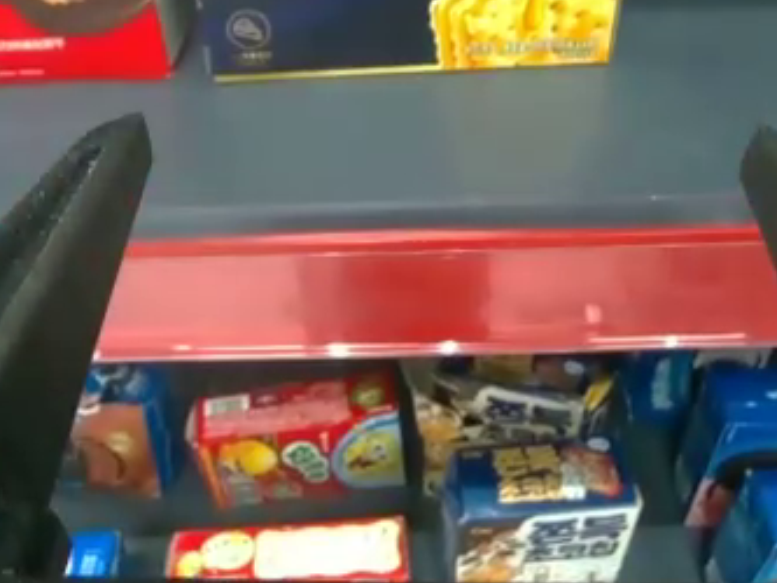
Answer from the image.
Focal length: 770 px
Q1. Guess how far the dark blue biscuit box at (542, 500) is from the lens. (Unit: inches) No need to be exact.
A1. 16 in

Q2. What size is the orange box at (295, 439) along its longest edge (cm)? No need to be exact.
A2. 14 cm

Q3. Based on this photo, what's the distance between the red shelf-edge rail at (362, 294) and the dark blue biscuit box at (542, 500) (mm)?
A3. 236 mm

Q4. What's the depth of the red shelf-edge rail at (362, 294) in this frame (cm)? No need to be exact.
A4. 22 cm

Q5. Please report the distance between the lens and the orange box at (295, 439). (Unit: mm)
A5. 515 mm

